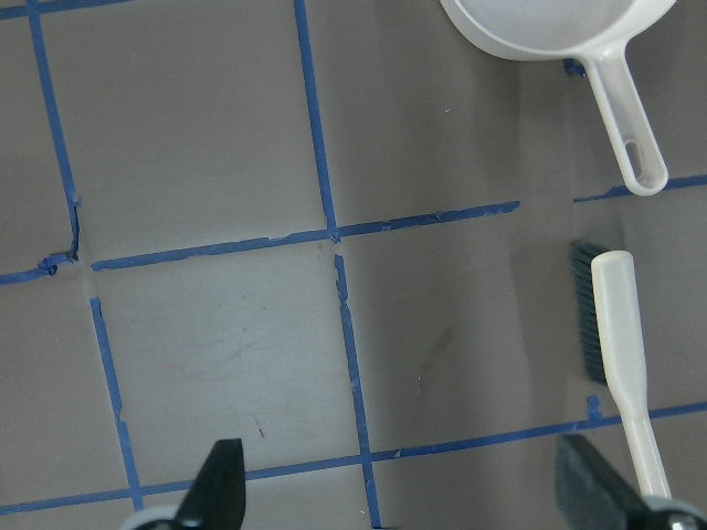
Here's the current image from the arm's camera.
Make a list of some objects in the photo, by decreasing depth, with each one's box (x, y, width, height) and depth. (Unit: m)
- white pan: [441, 0, 234, 195]; 0.477 m
- white brush: [591, 251, 80, 248]; 0.456 m

